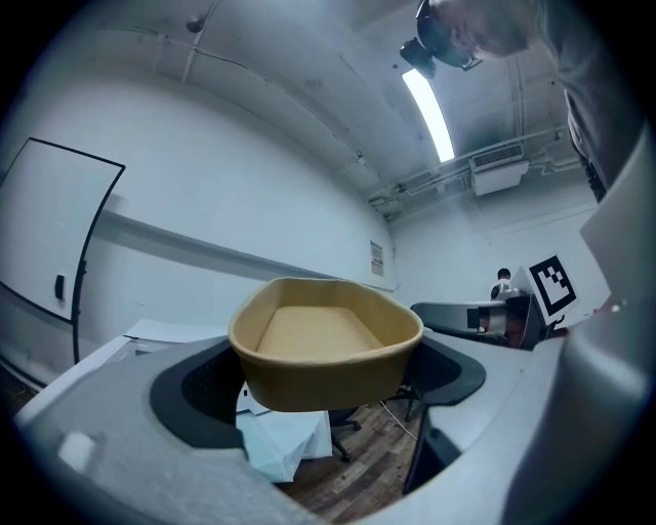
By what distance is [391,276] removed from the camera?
9.364 feet

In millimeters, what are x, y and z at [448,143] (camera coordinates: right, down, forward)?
(1373, -1334, 1230)

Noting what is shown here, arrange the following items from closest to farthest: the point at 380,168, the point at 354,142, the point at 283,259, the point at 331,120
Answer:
the point at 283,259 < the point at 331,120 < the point at 354,142 < the point at 380,168

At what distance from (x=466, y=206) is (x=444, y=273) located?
1.306 metres

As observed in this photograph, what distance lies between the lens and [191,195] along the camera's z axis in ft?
2.763

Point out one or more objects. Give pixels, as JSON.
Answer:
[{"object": "container", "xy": [325, 345]}]

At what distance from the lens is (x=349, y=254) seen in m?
2.018

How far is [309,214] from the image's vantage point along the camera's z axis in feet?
5.403

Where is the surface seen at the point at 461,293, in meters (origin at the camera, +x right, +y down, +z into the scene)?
(2.252, 0.565, 2.086)

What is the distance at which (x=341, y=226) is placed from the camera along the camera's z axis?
2.037 meters

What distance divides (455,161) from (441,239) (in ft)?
4.518

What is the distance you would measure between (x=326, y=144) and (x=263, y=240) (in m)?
1.568

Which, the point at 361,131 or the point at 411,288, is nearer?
the point at 361,131

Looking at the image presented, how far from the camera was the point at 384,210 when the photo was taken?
3018mm

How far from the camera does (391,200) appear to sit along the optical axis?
2658 mm

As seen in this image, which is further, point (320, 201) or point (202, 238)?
point (320, 201)

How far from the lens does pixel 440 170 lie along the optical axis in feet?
6.599

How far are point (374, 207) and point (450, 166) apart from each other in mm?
1554
